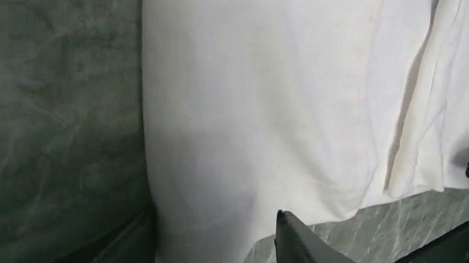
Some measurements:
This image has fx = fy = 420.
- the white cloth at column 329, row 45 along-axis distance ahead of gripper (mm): 72
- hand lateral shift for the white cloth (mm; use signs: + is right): +47
